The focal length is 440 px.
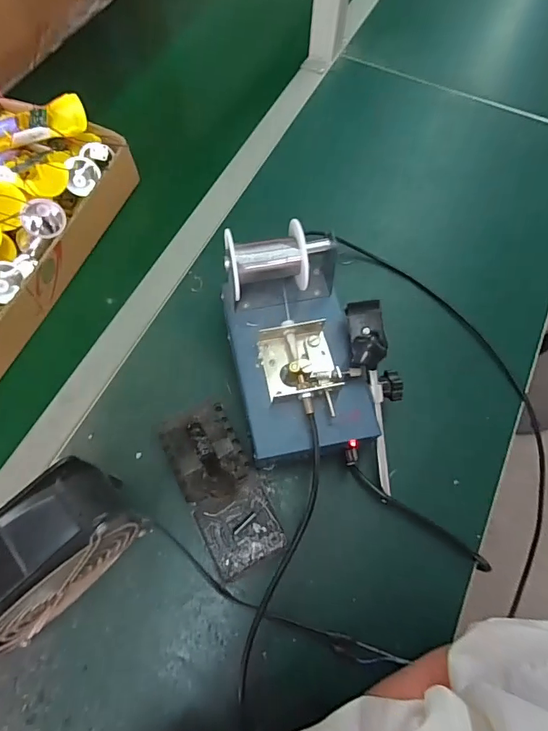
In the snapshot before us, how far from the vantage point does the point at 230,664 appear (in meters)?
0.375

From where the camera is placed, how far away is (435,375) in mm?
502

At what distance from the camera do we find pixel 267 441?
385 mm

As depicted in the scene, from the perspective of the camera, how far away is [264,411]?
0.390 meters

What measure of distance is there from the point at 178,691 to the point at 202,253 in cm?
42.4

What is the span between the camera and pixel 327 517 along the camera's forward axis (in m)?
0.426

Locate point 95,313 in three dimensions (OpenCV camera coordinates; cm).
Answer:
(-25.2, -7.4, 59.0)

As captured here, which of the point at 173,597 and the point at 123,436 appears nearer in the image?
the point at 173,597

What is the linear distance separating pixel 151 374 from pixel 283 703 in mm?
311

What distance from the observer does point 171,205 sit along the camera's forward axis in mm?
611

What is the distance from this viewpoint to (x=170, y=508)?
41.3cm

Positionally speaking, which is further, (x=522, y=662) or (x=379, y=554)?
(x=379, y=554)

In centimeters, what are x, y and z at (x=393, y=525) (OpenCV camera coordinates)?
(10.6, 14.4, 42.5)

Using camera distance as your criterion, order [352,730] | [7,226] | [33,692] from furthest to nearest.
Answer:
1. [7,226]
2. [33,692]
3. [352,730]

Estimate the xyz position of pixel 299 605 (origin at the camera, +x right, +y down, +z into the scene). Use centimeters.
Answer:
(1.8, 20.1, 39.1)

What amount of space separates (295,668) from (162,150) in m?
0.601

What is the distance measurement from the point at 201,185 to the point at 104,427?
37.6 centimetres

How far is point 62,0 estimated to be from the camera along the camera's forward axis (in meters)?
0.616

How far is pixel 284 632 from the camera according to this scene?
0.386 m

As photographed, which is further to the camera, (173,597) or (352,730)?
(173,597)

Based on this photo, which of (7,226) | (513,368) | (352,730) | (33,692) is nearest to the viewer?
(352,730)

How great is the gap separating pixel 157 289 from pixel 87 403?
150 millimetres

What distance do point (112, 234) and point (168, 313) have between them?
0.181 m
